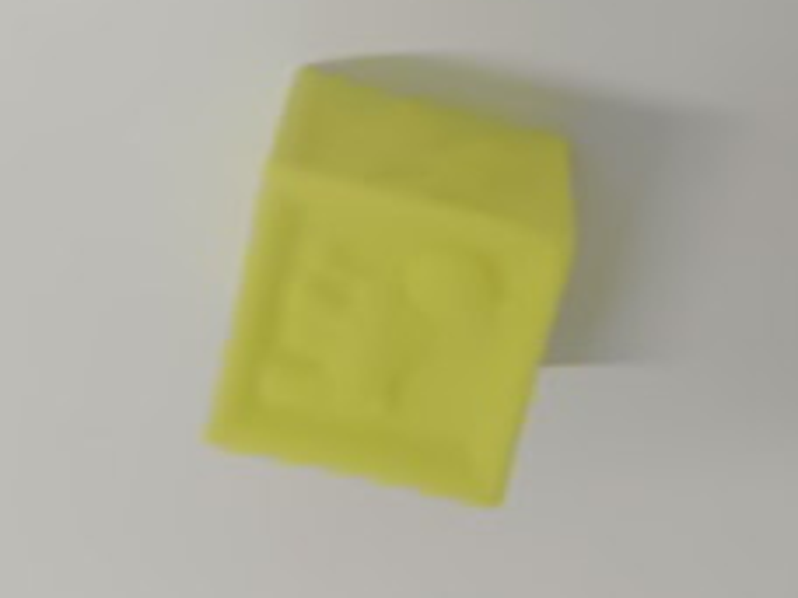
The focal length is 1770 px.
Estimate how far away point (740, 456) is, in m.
0.367
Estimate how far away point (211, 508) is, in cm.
37.4
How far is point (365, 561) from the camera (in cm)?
37.7
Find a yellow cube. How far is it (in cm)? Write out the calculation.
Pixel: (414, 222)
Endpoints: (254, 254), (549, 328)
Span in pixels = sqrt((549 - 254)^2 + (328 - 254)^2) = 304 px
Actual span ≈ 5.1 cm
Depth = focal length * actual span / span in pixels = 1770 * 5.1 / 304 = 29.7 cm
